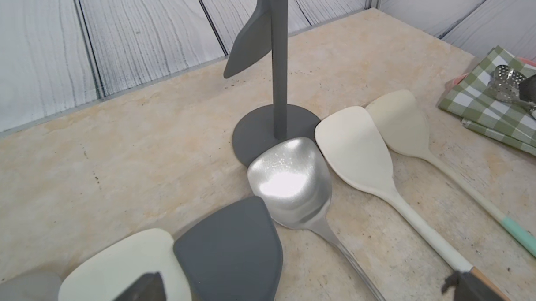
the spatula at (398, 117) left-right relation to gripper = right
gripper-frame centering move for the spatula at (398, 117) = right 15 centimetres; down 12 centimetres
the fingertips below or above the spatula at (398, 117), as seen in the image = below
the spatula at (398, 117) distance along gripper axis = 33 centimetres
